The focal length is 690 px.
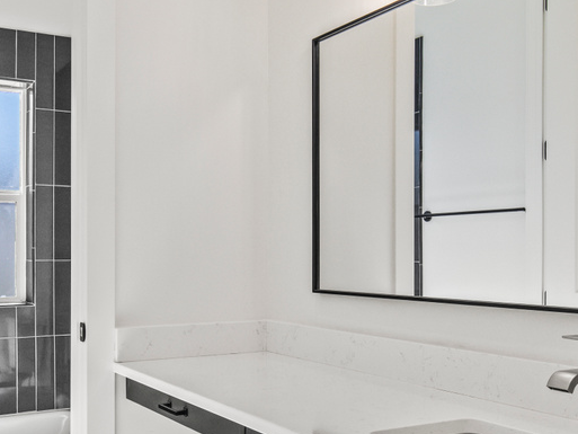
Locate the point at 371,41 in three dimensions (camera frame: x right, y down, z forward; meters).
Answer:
(0.21, -0.47, 1.97)

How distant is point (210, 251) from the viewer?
225 centimetres

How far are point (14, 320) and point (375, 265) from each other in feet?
7.52

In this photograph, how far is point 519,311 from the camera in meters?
1.56

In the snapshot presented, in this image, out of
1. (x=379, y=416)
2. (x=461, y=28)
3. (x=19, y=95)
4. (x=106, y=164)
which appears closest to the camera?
(x=379, y=416)

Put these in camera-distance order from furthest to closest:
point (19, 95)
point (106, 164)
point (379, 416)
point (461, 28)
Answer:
point (19, 95)
point (106, 164)
point (461, 28)
point (379, 416)

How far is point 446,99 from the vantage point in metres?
1.75

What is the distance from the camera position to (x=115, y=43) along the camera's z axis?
6.86 ft

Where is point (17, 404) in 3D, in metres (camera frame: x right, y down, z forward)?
(-1.42, 0.98, 3.41)

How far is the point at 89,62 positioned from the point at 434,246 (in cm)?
111

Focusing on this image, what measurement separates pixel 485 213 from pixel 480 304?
20 cm

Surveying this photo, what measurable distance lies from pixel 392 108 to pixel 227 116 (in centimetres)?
63

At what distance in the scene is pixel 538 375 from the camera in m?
1.47

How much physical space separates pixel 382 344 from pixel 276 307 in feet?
1.72

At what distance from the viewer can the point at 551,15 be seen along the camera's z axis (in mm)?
1508

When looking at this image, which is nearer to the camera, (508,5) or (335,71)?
(508,5)

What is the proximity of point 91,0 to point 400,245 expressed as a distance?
3.75ft

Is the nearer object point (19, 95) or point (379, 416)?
point (379, 416)

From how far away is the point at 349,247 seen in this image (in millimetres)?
2011

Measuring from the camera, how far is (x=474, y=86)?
167cm

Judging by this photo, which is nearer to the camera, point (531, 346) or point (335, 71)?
point (531, 346)

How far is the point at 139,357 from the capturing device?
205 centimetres

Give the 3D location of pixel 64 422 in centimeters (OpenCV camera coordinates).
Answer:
(-119, 109, 348)
